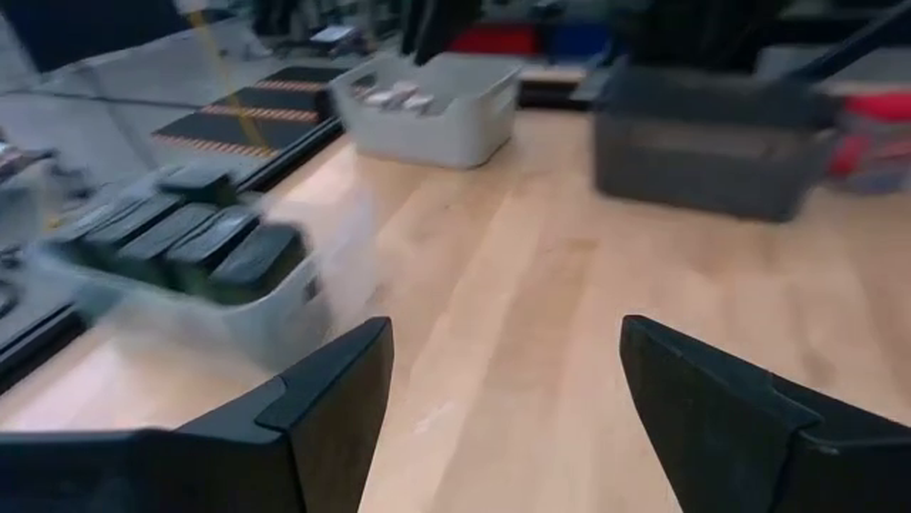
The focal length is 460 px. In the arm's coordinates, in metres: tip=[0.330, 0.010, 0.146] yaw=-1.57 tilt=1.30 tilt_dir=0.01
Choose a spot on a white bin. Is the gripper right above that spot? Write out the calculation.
White bin: at (453, 137)
Spot straight below the gripper: below the image
Offset right in the image ≈ -0.022 m
Offset up in the image ≈ 0.382 m
Image right, in the arm's axes = (cos(yaw), sin(yaw)) = (cos(-1.57), sin(-1.57)) = (0.001, -1.000)
Image up, in the arm's axes = (-sin(yaw), cos(yaw)) = (1.000, 0.001)
Move = offset right × image right + offset up × image up = -0.022 × (0.001, -1.000) + 0.382 × (1.000, 0.001) = (0.382, 0.022) m
Target = tip + move = (0.330, 0.010) + (0.382, 0.022) = (0.712, 0.032) m
Distance to move = √(0.382² + 0.022²) = 0.383 m
Lined up (within 0.02 m)? 0.383 ≥ 0.02, so no
